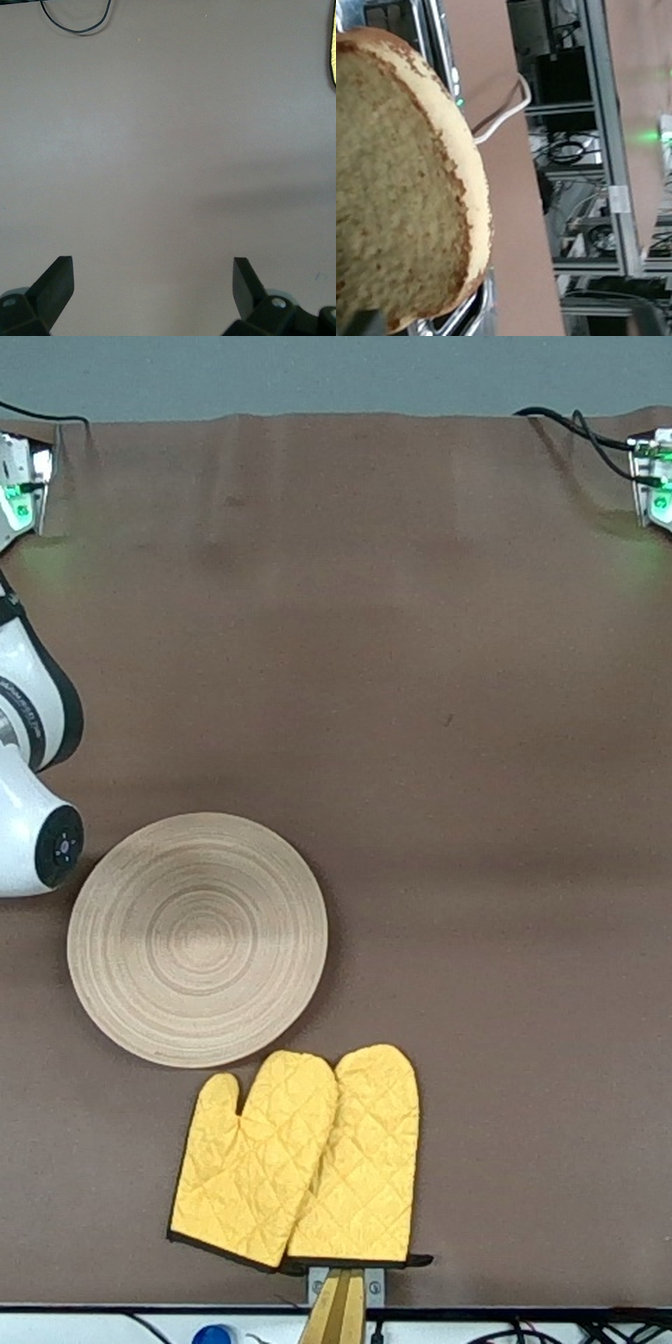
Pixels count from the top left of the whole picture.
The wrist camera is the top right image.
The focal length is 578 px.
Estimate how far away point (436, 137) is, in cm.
17.6
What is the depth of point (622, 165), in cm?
157.1
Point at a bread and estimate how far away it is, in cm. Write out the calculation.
Location: (372, 177)
Edge pixels: (356, 29), (416, 320)
Span in pixels = √((416 − 356)² + (320 − 29)²) = 297 px
True span ≈ 9.7 cm
Depth = focal length × true span / span in pixels = 578 × 9.7 / 297 = 18.9 cm
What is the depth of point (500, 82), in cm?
76.7
